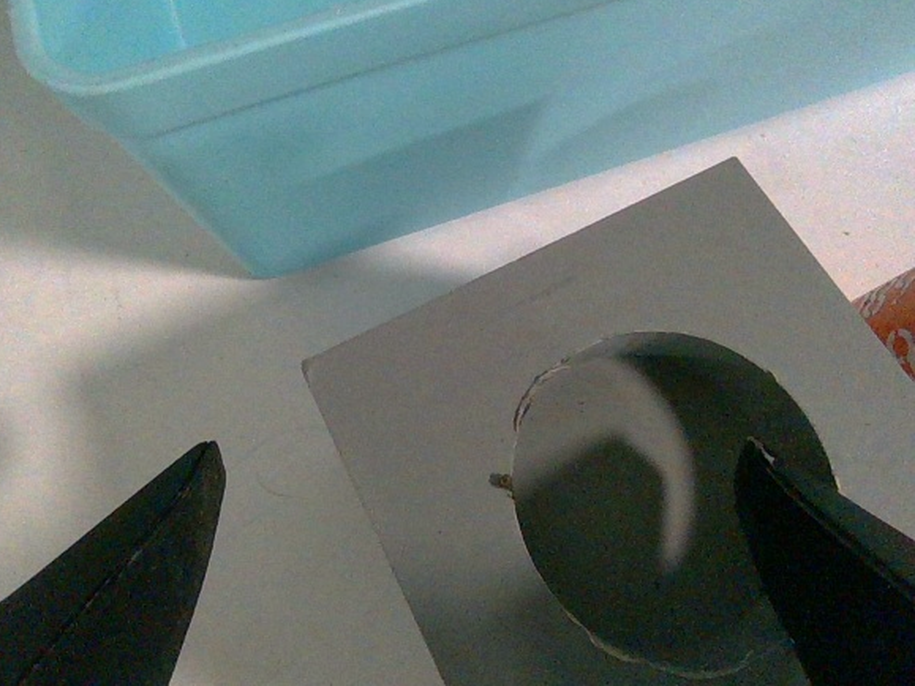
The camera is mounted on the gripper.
**Lining up with the box @ (337, 92) — what's the left/right and up/down move for the gripper?**
Left 2.2 centimetres, then up 4.7 centimetres.

**Ignoring left-right and up-down, how far ahead of the fingers along the gripper's pointing direction is the box @ (337, 92)?**
4.4 centimetres.

